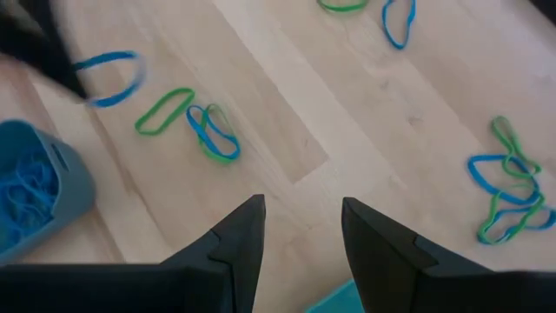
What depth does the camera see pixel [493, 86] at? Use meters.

I'd estimate 0.305 m.

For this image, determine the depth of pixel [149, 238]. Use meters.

About 0.291 m.

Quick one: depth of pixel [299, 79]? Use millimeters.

Its depth is about 318 mm.

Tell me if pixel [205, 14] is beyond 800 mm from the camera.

Nope.

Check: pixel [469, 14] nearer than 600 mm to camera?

Yep.

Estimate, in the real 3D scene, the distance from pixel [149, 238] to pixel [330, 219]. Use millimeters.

188 mm

